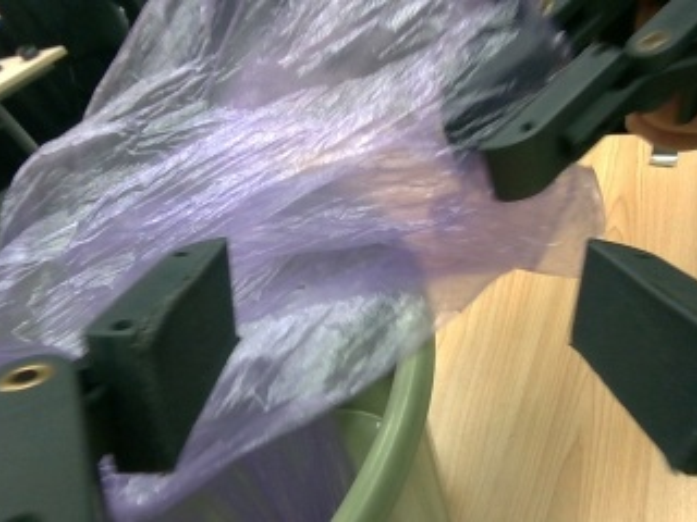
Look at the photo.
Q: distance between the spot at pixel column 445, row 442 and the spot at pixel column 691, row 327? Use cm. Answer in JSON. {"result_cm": 27.3}
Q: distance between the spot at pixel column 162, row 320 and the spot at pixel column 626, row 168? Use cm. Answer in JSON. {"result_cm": 47.3}
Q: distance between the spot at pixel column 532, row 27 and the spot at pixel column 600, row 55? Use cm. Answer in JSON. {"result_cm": 2.9}
